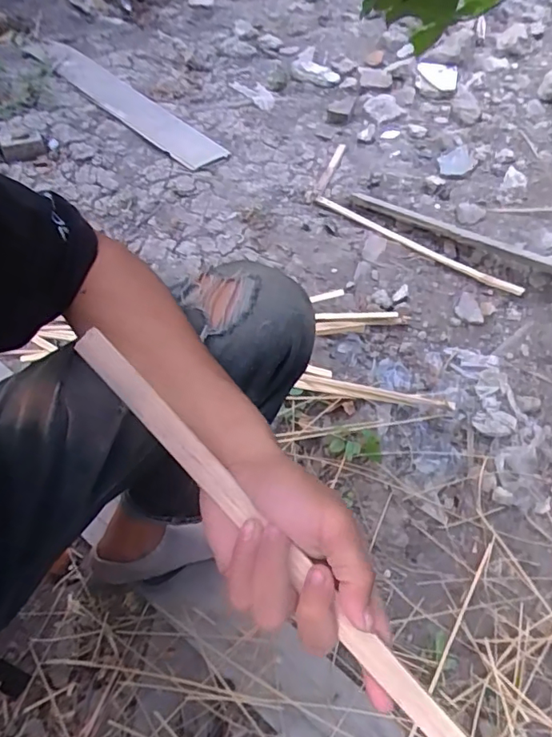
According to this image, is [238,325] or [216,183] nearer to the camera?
[238,325]

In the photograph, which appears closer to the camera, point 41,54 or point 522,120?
point 522,120

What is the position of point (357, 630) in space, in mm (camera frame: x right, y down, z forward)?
(46, 150, 302)

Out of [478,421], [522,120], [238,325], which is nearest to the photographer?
[238,325]

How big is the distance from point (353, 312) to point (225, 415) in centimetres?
74.2

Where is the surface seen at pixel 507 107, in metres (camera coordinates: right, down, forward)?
(0.588, -0.661, 1.341)

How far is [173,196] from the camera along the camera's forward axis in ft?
3.952

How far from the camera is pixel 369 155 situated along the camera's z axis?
130.3 centimetres

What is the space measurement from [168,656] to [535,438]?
0.670 meters

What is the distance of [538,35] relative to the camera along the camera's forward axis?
1.429 m

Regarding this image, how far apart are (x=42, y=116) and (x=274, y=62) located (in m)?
0.653

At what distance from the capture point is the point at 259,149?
130.9 centimetres

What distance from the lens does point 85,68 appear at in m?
1.487

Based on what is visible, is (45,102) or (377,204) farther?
(45,102)

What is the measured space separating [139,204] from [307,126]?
0.504 m

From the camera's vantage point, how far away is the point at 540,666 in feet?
2.359

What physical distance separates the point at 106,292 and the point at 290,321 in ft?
0.494

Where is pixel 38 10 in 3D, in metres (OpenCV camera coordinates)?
(-0.768, -1.152, 1.703)

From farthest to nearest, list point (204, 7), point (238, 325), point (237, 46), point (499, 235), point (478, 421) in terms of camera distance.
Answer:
point (204, 7), point (237, 46), point (499, 235), point (478, 421), point (238, 325)

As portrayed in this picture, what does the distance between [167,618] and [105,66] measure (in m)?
1.451

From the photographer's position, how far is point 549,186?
1.198 meters

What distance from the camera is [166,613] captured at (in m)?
0.727

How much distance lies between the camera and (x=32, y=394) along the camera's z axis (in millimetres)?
478
